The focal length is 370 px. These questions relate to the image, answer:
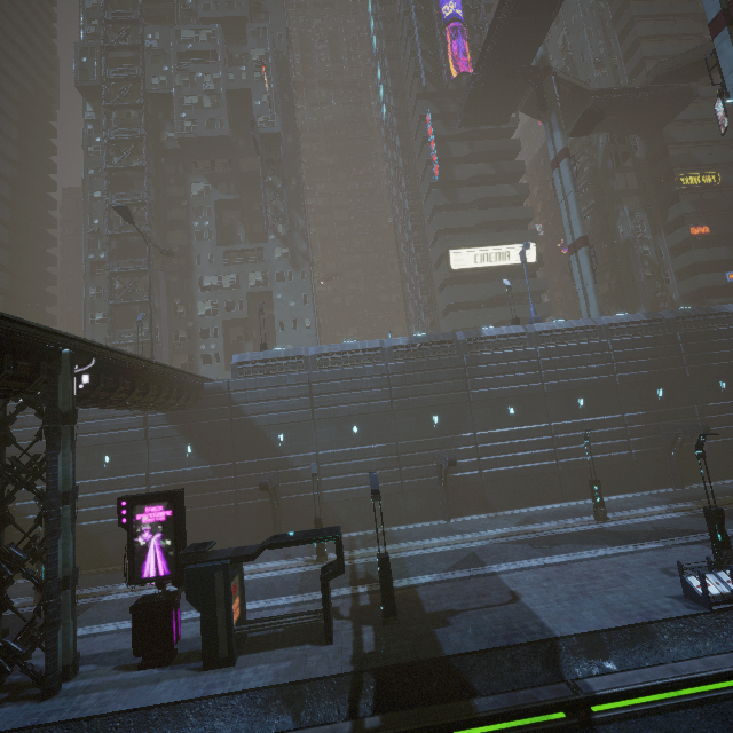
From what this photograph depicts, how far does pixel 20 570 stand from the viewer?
12.7m

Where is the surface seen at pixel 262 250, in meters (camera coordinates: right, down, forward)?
(-12.61, -14.14, 44.59)

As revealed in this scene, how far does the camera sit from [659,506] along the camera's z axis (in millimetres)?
24188

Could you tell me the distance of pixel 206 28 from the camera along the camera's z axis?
145 ft

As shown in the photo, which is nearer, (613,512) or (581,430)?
(613,512)

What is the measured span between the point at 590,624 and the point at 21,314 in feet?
211

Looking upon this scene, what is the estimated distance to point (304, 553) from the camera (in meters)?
23.2

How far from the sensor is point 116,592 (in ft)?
67.1

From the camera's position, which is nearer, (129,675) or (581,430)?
(129,675)

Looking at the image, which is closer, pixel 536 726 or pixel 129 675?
pixel 536 726

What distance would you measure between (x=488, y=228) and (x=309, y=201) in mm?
40805

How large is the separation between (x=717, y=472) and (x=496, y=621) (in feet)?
89.3

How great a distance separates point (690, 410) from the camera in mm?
29078

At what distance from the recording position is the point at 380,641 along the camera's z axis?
43.3 ft

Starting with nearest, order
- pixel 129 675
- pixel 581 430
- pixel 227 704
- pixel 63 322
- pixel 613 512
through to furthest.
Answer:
pixel 227 704 < pixel 129 675 < pixel 613 512 < pixel 581 430 < pixel 63 322

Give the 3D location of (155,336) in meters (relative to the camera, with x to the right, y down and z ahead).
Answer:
(-22.86, -3.28, 39.66)

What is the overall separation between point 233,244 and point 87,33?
3292 centimetres

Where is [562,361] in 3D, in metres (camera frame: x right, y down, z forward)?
(15.57, -0.41, 29.05)

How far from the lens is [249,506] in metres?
26.1

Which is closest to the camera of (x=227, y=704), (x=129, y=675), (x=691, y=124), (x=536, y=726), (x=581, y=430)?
(x=536, y=726)

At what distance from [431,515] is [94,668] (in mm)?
19957

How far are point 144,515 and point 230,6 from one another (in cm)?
6195

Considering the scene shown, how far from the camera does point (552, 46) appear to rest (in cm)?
5303
